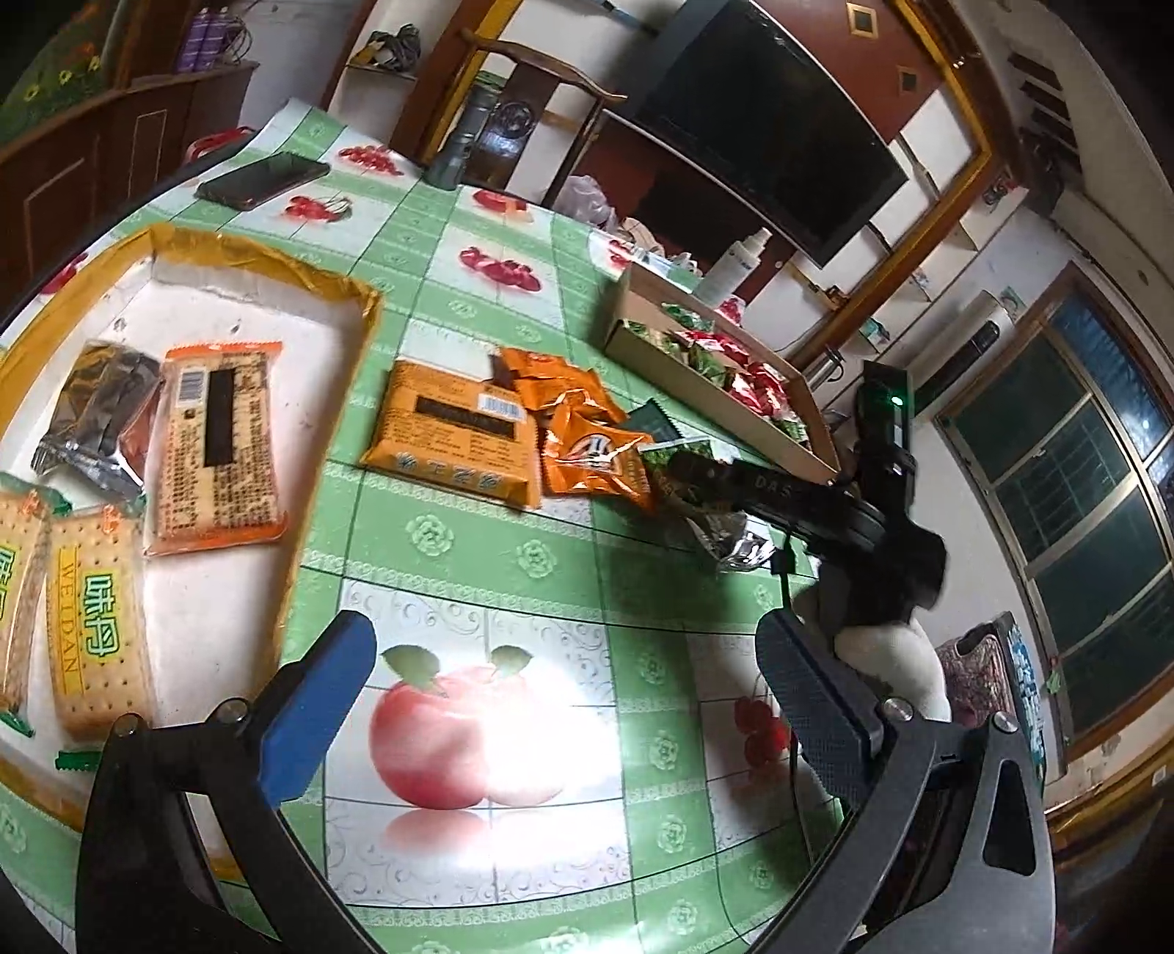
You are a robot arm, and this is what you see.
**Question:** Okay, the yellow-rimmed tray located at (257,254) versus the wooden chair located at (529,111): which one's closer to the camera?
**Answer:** The yellow-rimmed tray

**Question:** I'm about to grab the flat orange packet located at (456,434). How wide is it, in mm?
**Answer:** 92 mm

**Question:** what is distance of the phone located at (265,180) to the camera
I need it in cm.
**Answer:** 30.2 cm

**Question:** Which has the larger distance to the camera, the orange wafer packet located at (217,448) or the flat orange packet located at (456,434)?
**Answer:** The flat orange packet

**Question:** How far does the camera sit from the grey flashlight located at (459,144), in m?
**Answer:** 0.438 m

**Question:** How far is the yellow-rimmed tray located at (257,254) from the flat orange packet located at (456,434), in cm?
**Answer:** 17.7 cm

